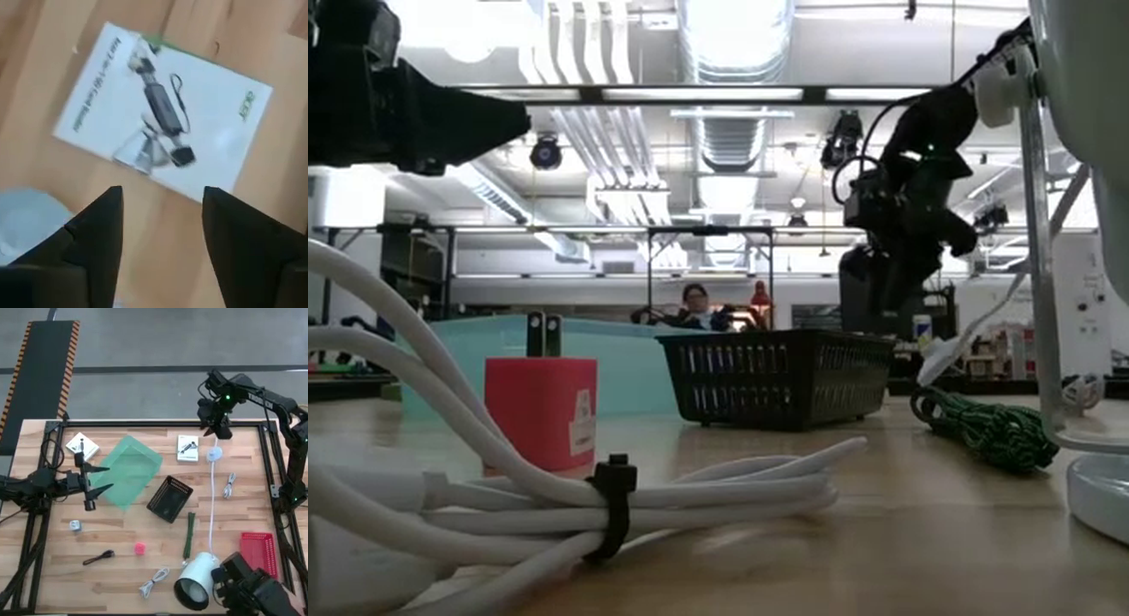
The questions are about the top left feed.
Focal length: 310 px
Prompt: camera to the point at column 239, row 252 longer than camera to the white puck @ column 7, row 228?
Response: nope

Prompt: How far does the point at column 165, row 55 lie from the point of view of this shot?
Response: 0.203 m

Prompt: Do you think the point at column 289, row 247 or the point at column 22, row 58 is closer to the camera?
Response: the point at column 289, row 247

